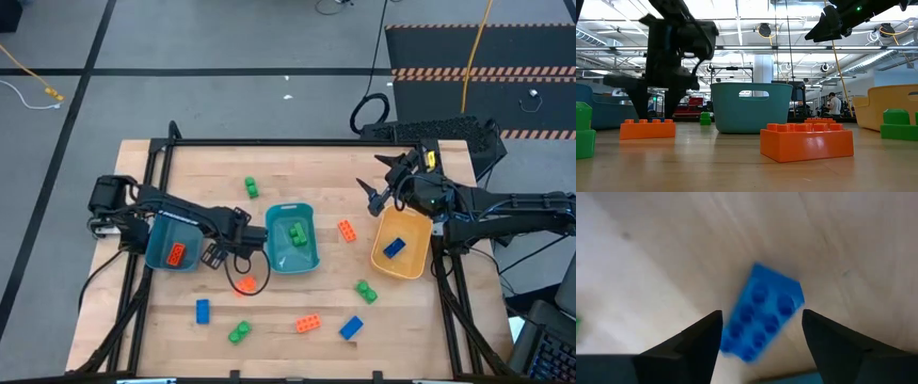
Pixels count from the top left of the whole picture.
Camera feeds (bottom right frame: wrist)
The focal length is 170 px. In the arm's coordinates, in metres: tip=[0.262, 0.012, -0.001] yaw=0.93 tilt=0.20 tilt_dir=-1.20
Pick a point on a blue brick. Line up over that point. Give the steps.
Blue brick: pixel (762, 312)
Spot straight below the gripper: (764, 319)
Gap right in the image ≈ -0.001 m
Gap up in the image ≈ 0.013 m
Image right, in the arm's axes = (cos(yaw), sin(yaw)) = (cos(0.93), sin(0.93)) = (0.598, 0.802)
Image up, in the arm's axes = (-sin(yaw), cos(yaw)) = (-0.802, 0.598)
Move = gap right × image right + gap up × image up = -0.001 × (0.598, 0.802) + 0.013 × (-0.802, 0.598) = (-0.011, 0.007) m
Target = tip + move = (0.262, 0.012) + (-0.011, 0.007) = (0.251, 0.019) m
Length of the move = √((-0.011)² + 0.007²) = 0.013 m
Already lined up (within 0.02 m)? 0.013 < 0.02, so yes
